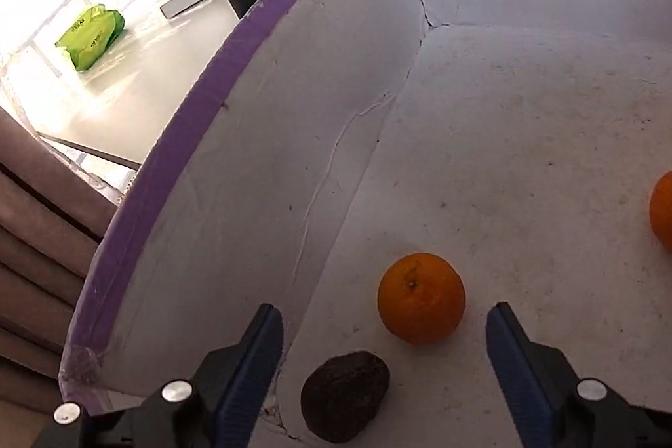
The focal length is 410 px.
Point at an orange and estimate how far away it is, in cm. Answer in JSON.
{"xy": [421, 300], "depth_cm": 15.7}
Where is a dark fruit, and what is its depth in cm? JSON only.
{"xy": [341, 397], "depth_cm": 14.8}
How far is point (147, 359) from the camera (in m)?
0.11
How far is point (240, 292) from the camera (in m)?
0.16
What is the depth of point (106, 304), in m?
0.10
